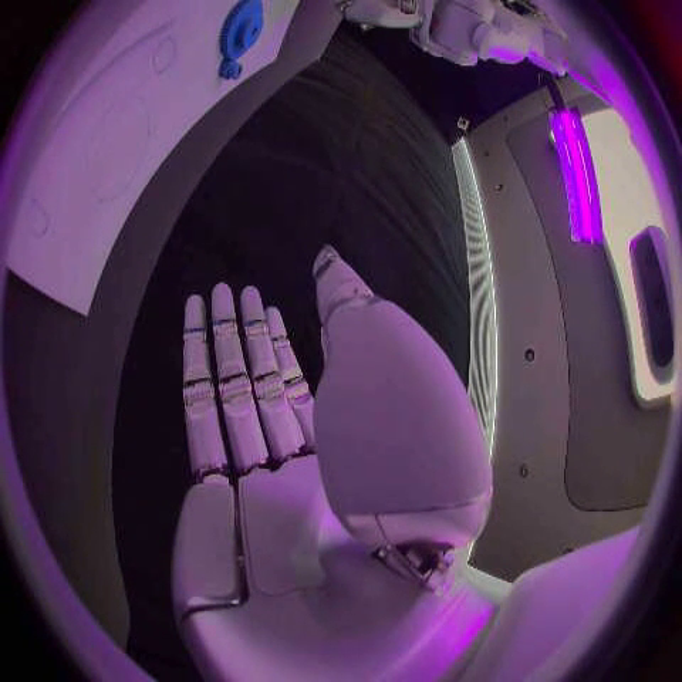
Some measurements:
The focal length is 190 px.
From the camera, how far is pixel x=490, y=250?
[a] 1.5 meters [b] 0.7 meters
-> a
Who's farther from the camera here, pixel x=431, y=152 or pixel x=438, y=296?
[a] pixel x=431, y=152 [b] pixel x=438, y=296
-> a
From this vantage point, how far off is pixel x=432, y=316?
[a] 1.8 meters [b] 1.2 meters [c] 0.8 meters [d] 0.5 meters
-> b
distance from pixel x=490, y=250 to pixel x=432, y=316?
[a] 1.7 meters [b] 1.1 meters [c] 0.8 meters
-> b
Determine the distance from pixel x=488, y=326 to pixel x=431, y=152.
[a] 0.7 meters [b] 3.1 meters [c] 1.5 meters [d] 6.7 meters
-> c
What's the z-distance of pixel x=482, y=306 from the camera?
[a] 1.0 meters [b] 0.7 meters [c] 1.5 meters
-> c
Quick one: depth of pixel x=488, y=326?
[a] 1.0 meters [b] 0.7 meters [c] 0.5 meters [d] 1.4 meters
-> d
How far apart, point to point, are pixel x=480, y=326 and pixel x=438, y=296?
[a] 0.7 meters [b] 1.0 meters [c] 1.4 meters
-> a
